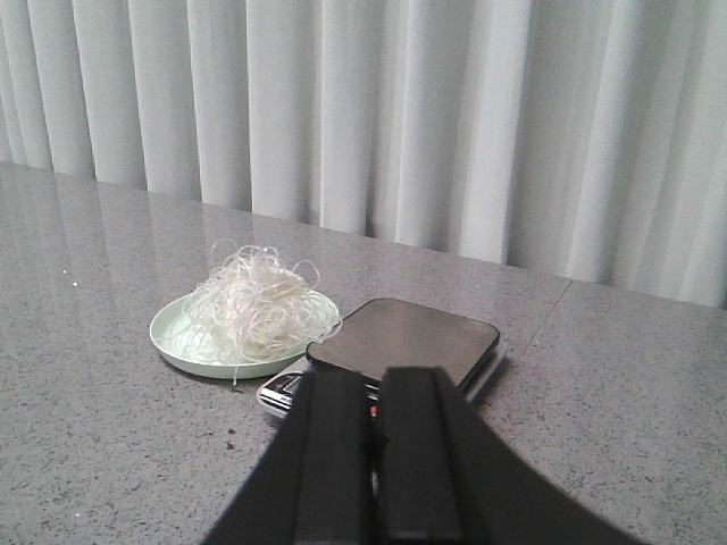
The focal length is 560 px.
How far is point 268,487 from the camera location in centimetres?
7.5

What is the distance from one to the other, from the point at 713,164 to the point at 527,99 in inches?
9.00

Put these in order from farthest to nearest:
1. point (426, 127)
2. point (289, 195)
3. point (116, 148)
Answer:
point (116, 148), point (289, 195), point (426, 127)

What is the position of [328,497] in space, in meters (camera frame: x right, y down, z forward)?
(-0.004, 0.031, 0.073)

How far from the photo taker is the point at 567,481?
1.282 feet

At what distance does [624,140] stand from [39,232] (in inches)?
33.35

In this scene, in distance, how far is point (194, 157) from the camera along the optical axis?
109.9 cm

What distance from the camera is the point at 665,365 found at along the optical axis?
0.544 metres

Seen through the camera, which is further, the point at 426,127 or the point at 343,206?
the point at 343,206

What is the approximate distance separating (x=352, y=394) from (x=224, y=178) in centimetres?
99.6

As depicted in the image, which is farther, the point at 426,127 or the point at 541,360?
the point at 426,127

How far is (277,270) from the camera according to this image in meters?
0.557

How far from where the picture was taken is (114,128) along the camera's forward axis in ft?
3.766

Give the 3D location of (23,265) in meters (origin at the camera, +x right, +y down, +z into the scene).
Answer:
(-0.445, 0.008, 0.746)

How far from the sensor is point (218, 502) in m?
0.365

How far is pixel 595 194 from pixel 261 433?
0.516 meters

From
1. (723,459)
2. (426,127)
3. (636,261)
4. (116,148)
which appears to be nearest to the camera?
(723,459)

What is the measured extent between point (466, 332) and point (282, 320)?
16.9cm

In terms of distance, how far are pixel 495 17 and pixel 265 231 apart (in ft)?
1.519

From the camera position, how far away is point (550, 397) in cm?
48.5

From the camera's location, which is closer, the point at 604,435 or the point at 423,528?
the point at 423,528

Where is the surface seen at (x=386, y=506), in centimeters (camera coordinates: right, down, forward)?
(0.4, 3.3, 7.5)

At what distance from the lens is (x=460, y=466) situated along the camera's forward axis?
0.255 ft
